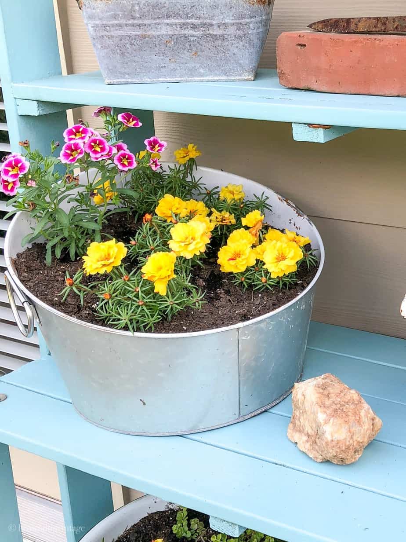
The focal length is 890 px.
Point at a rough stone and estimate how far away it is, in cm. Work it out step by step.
Pixel: (331, 420)
Opposite edges: (294, 387), (363, 450)
Span in pixels = sqrt((363 - 294)**2 + (450 - 387)**2) = 93 px
Real span ~ 10.8 cm
Distance from the camera = focal length * real span / span in pixels = 890 * 10.8 / 93 = 103.4 cm
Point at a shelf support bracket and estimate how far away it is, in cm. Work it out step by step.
Pixel: (41, 107)
Opposite edges: (16, 107), (81, 106)
Span in pixels = sqrt((81 - 16)**2 + (107 - 106)**2) = 65 px
Real span ~ 8.4 cm
Distance from the camera = focal length * real span / span in pixels = 890 * 8.4 / 65 = 115.0 cm
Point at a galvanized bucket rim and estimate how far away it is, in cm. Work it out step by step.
Pixel: (171, 335)
Opposite edges: (28, 296), (322, 266)
Span in pixels = sqrt((322 - 28)**2 + (296 - 266)**2) = 296 px
Real span ~ 34.8 cm
Distance from the camera = focal length * real span / span in pixels = 890 * 34.8 / 296 = 104.6 cm
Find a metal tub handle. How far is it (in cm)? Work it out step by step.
Pixel: (14, 309)
Opposite edges: (5, 271), (30, 336)
Span in pixels = sqrt((30 - 5)**2 + (336 - 271)**2) = 70 px
Real span ~ 8.9 cm
Distance from the camera = focal length * real span / span in pixels = 890 * 8.9 / 70 = 113.2 cm
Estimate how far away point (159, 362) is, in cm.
102.9
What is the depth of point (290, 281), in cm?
112.5
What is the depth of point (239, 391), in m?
1.080
